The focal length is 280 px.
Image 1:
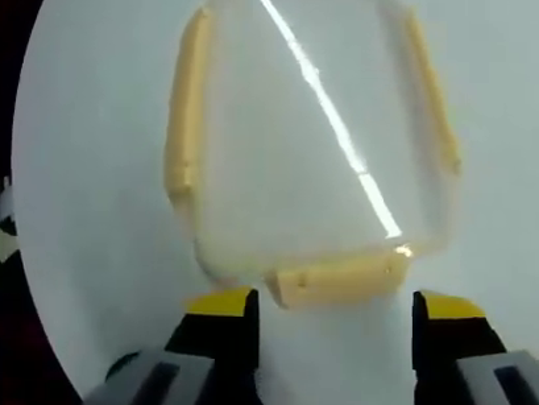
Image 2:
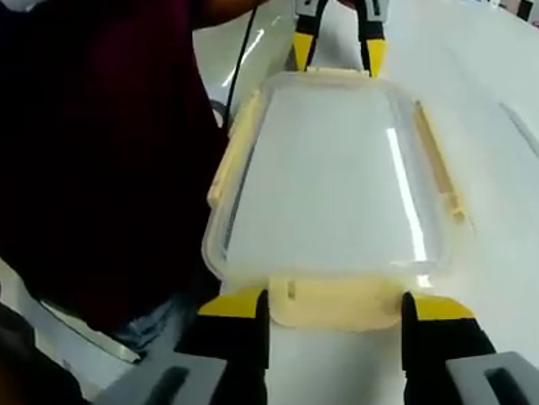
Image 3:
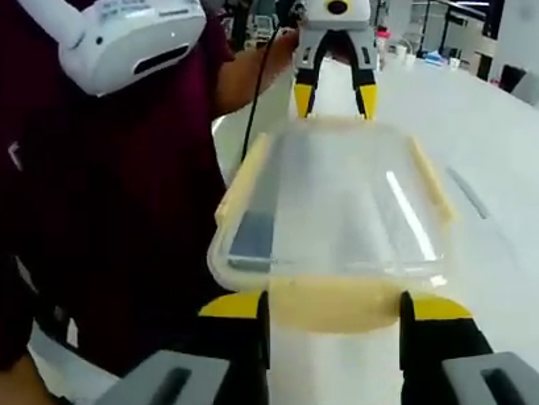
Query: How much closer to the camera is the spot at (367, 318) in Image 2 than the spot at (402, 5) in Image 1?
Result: 1.8 inches
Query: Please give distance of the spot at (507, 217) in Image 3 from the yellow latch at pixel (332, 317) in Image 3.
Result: 12.9 inches
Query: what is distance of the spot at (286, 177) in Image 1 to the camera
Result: 5.7 inches
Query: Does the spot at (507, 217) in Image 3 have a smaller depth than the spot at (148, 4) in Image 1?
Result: No
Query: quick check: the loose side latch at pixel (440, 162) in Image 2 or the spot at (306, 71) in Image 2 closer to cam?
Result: The loose side latch at pixel (440, 162) in Image 2
